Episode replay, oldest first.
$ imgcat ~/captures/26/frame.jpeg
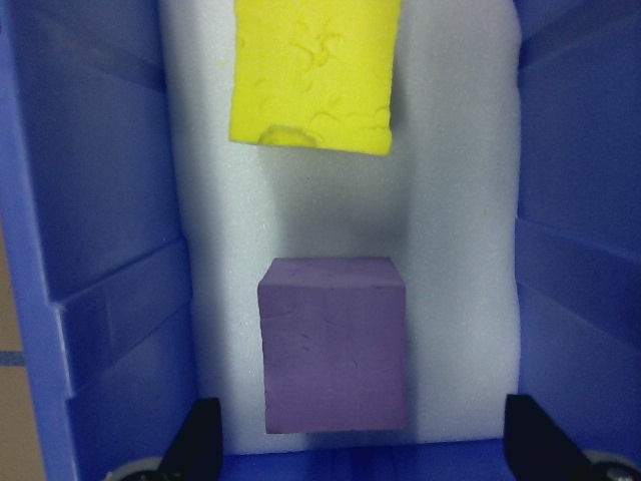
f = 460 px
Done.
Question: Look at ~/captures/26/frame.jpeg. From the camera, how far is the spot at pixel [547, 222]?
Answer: 20 cm

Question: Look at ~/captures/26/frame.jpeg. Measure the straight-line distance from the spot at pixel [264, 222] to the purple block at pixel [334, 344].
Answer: 8 cm

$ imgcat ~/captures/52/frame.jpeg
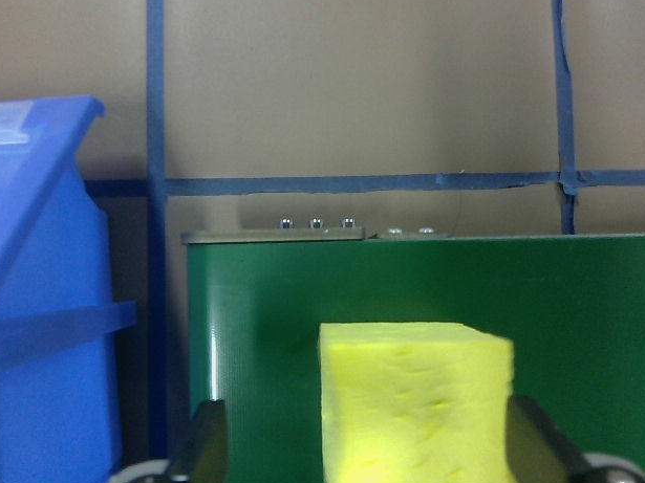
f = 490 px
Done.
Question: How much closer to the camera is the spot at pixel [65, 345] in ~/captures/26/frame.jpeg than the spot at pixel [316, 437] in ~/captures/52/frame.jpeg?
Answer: 9 cm

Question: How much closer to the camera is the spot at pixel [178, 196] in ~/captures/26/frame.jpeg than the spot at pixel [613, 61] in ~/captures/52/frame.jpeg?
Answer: 8 cm

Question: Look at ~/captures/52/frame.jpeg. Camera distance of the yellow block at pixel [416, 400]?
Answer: 17 cm

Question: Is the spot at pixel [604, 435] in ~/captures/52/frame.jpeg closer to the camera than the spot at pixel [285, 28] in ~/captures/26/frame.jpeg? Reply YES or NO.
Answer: NO

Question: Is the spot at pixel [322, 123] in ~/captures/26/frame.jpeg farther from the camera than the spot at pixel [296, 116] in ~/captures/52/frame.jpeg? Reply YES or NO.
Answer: NO

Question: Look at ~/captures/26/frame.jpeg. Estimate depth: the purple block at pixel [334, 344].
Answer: 18 cm

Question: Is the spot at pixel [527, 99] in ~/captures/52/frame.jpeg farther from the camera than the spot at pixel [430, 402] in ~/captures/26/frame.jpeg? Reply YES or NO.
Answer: YES

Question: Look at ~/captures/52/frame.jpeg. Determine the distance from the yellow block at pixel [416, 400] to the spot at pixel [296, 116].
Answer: 20 cm

